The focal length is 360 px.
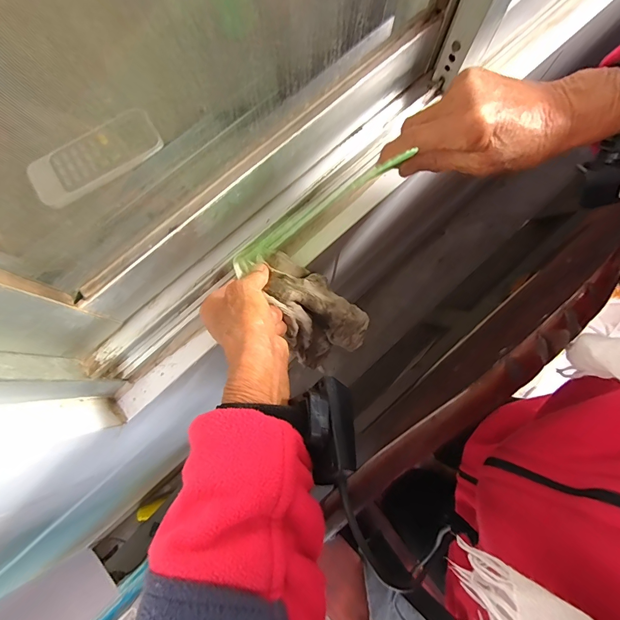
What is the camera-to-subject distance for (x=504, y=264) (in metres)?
1.16

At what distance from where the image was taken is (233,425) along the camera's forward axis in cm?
21.7

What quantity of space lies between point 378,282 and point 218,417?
1.13 m

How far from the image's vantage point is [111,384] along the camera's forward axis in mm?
327

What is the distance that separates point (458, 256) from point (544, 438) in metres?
1.29

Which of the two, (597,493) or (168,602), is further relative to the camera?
(597,493)

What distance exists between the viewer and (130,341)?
0.34 metres

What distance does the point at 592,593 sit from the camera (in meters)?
0.17

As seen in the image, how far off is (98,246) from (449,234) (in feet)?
4.40

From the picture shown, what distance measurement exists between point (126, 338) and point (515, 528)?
354 millimetres

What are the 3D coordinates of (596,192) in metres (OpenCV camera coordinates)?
(0.206, -0.085, 0.258)

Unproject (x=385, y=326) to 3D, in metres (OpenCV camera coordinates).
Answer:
(0.276, 0.062, 1.299)

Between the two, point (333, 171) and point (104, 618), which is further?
point (104, 618)

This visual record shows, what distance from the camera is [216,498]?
20.1cm

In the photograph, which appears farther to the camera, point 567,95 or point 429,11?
point 429,11

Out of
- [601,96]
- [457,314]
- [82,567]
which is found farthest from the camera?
[457,314]

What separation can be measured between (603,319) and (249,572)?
3.297ft

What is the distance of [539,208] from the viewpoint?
1.32 meters

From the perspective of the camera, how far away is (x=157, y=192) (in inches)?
14.74

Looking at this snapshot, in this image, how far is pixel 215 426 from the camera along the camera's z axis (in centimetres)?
22.0

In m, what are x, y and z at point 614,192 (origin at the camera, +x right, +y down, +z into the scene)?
(0.215, -0.083, 0.253)

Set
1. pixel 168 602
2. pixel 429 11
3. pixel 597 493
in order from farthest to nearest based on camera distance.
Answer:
pixel 429 11 > pixel 597 493 > pixel 168 602

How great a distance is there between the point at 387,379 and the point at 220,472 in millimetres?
1001
